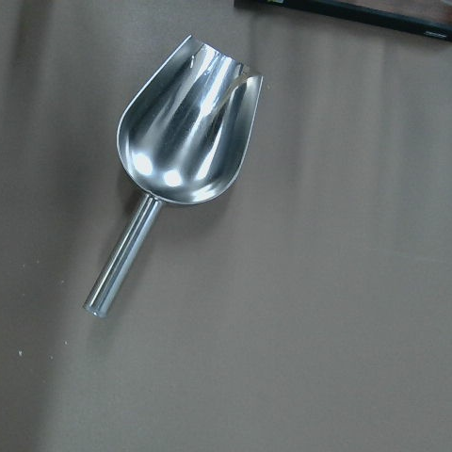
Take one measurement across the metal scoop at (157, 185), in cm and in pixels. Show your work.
Physical span ~ 23.3 cm
Endpoints: (88, 311), (228, 57)
Span in pixels = sqrt((228 - 88)**2 + (311 - 57)**2) = 290 px
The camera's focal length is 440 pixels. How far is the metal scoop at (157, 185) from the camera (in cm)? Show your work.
Depth = focal length * physical span / span in pixels = 440 * 23.3 / 290 = 35.4 cm
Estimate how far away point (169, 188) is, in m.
0.335
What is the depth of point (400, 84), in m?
0.381
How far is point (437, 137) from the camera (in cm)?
38.1
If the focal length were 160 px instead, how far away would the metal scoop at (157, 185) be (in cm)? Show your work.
Depth = focal length * physical span / span in pixels = 160 * 23.3 / 290 = 12.9 cm
